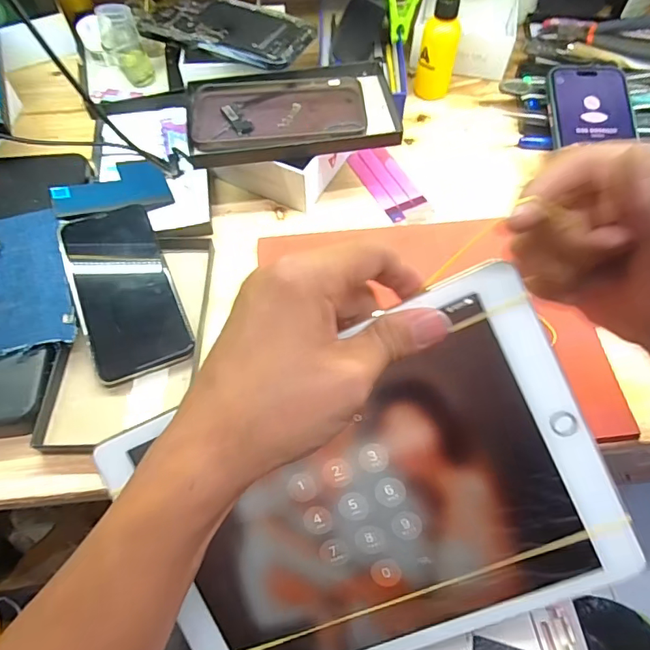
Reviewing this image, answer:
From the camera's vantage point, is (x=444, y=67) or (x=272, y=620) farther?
(x=444, y=67)

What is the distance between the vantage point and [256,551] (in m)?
0.259

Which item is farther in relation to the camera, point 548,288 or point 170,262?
point 170,262

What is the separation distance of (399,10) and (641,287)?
1.273 ft

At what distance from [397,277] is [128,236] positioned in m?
0.247

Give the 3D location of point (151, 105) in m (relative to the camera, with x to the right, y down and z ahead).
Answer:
(-0.176, -0.223, 0.493)

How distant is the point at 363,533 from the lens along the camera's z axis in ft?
0.822

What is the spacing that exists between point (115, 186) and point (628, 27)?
0.572 m

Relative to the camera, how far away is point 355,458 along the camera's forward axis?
0.808 feet

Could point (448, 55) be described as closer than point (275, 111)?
No

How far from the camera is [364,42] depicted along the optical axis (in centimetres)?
51.0

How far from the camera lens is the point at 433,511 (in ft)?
0.801

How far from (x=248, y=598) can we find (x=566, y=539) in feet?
0.550

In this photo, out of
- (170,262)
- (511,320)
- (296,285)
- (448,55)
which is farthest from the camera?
(448,55)

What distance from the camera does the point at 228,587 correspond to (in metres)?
0.264

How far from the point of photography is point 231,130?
0.405 metres

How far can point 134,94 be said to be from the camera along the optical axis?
19.84 inches

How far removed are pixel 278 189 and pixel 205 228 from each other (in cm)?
7.0

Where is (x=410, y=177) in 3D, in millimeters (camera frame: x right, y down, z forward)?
(79, -137, 449)

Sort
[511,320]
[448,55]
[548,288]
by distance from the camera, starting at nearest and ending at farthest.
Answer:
1. [511,320]
2. [548,288]
3. [448,55]

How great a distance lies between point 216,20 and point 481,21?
298 millimetres

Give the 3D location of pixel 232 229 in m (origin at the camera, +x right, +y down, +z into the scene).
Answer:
(-0.079, -0.082, 0.415)

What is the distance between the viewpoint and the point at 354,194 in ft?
1.445
